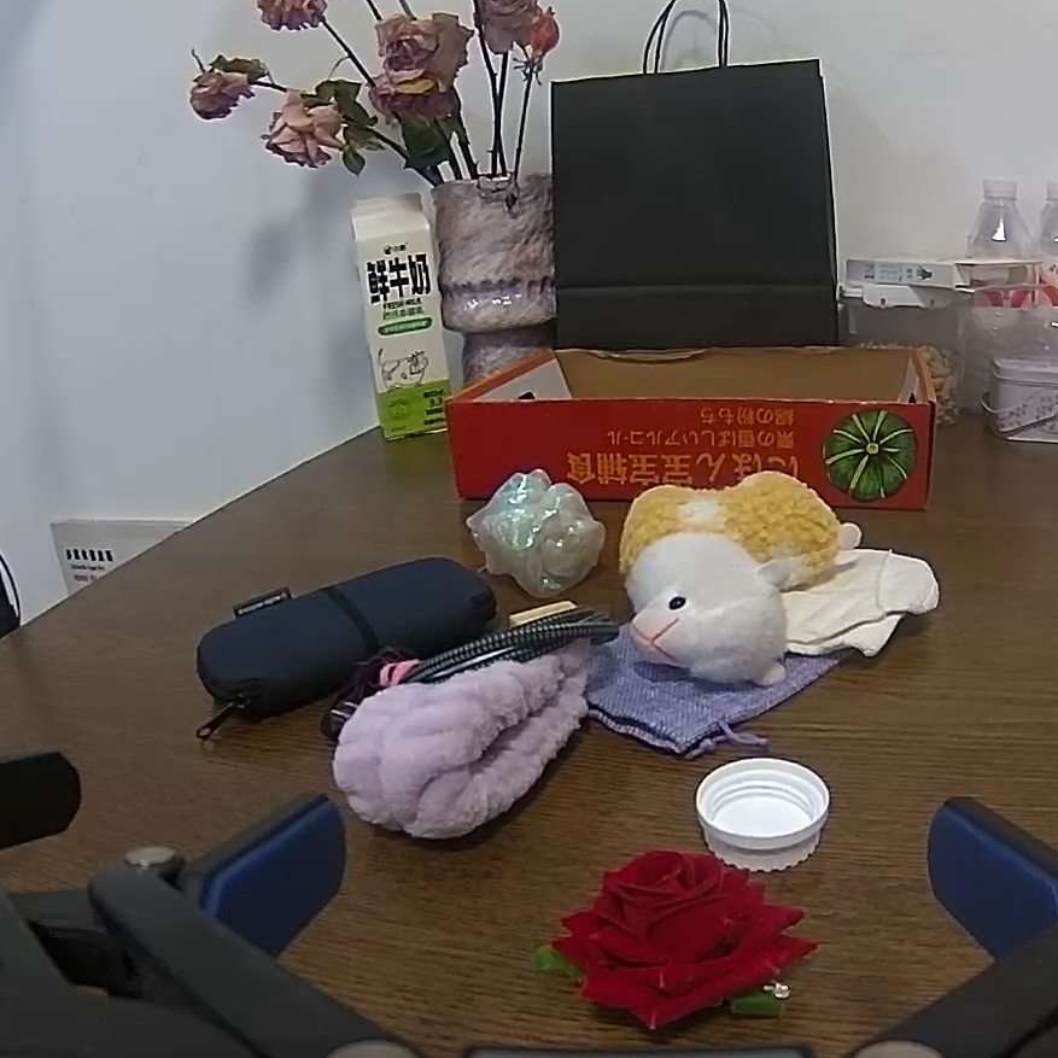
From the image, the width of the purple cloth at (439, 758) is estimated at 5 cm.
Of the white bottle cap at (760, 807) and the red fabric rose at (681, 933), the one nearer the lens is the red fabric rose.
